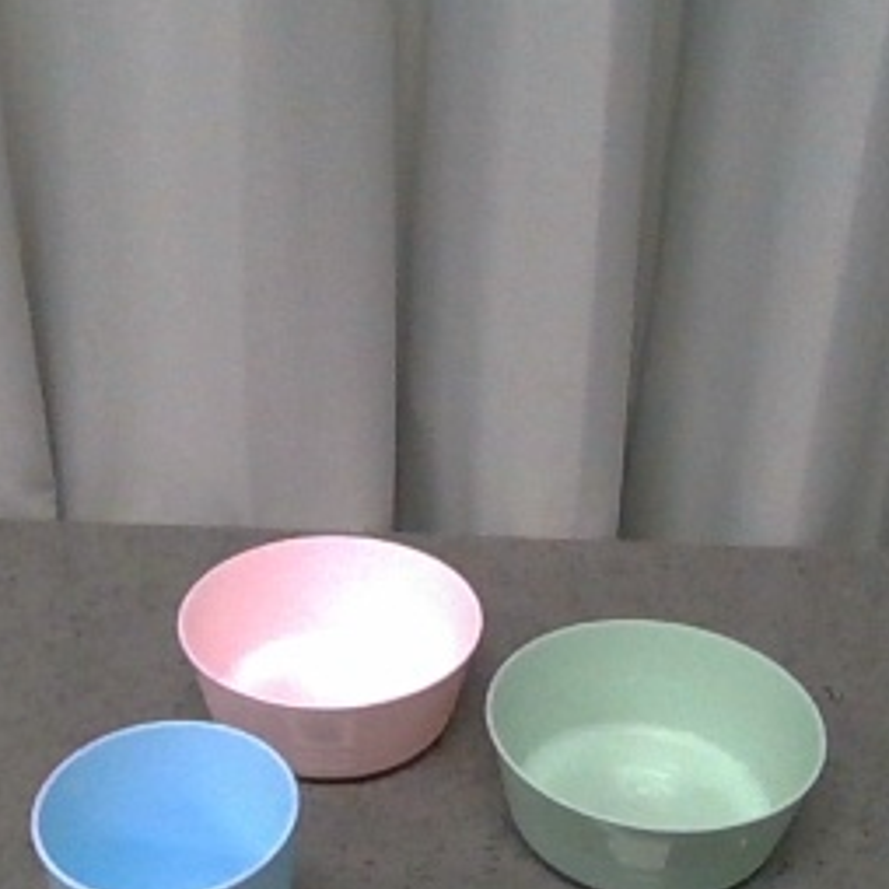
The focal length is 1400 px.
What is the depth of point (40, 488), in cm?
72.1
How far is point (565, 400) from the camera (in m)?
0.670
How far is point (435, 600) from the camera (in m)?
0.589
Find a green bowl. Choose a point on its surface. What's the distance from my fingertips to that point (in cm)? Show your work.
Where the fingertips would meet: pixel (469, 855), depth ≈ 10.0 cm
Green bowl: pixel (656, 743), depth ≈ 54.9 cm
Ahead = object depth − fingertip depth = 54.9 − 10.0 = 44.9 cm
Right of the fingertips ≈ 10.9 cm
Down from the fingertips ≈ 5.7 cm
Distance = √(ahead² + right² + down²) = √(44.9² + 10.9² + 5.7²) = 46.6 cm
